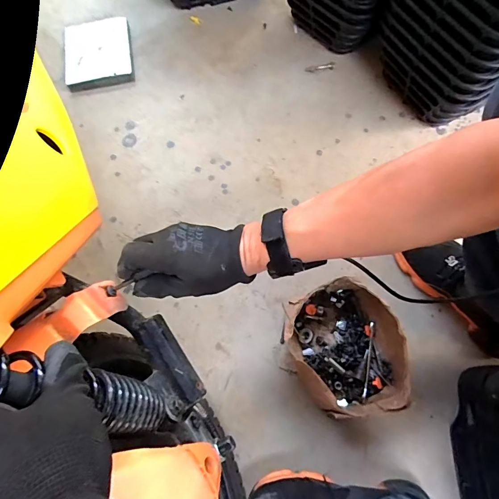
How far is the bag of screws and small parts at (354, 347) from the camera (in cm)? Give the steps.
Opposite edges: (345, 276), (345, 419)
Real size ≈ 23.6 cm
Size in pixels = 419 − 276 = 143 px
Focal length ≈ 350 px
Distance from the camera = focal length × real size / size in pixels = 350 × 23.6 / 143 = 57.8 cm
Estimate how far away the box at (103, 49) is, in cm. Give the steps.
Opposite edges: (99, 19), (99, 87)
Real size ≈ 16.6 cm
Size in pixels = 87 − 19 = 68 px
Distance from the camera = focal length × real size / size in pixels = 350 × 16.6 / 68 = 85.4 cm
